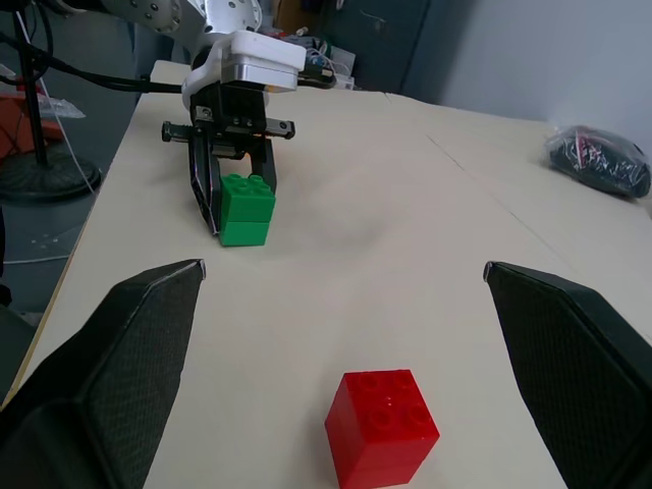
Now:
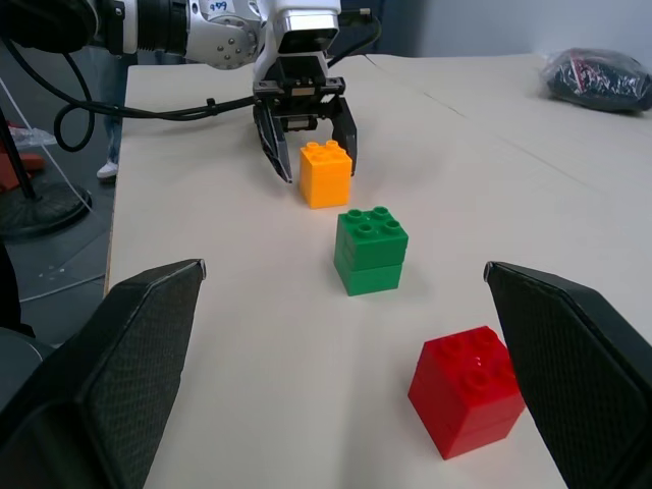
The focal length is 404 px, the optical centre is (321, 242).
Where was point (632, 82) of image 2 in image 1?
[629, 167]
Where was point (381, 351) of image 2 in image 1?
[313, 376]
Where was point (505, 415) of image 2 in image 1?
[406, 459]
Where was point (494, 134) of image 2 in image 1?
[486, 192]
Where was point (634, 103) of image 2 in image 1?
[628, 188]
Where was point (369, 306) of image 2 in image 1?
[315, 331]
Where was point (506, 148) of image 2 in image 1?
[494, 207]
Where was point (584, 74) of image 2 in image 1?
[585, 152]
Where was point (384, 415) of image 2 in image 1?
[297, 437]
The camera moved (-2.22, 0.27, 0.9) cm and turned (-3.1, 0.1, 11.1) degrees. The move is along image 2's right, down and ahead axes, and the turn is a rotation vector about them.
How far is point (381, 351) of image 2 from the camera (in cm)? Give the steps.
In image 1: (313, 376)
Lens distortion: small
Corrected for the turn = (313, 376) rotated by (3.1, -0.1, -11.1) degrees = (336, 351)
Shift in x = 336 - 381 = -45 px
Pixels from centre = 336 - 321 = 15 px
Depth = (focal length · move right - pixels from centre · move ahead) / shift = (404 · (-2.22) - 15 · 0.9) / (-45) = (-896.88 - 13.5) / (-45) = -910.38 / (-45) = 20.2 cm
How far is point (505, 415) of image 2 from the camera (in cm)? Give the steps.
In image 1: (406, 459)
Lens distortion: small
Corrected for the turn = (406, 459) rotated by (3.1, -0.1, -11.1) degrees = (440, 412)
Shift in x = 440 - 505 = -65 px
Pixels from centre = 440 - 321 = 119 px
Depth = (focal length · move right - pixels from centre · move ahead) / shift = (404 · (-2.22) - 119 · 0.9) / (-65) = (-896.88 - 107.1) / (-65) = -1003.98 / (-65) = 15.4 cm
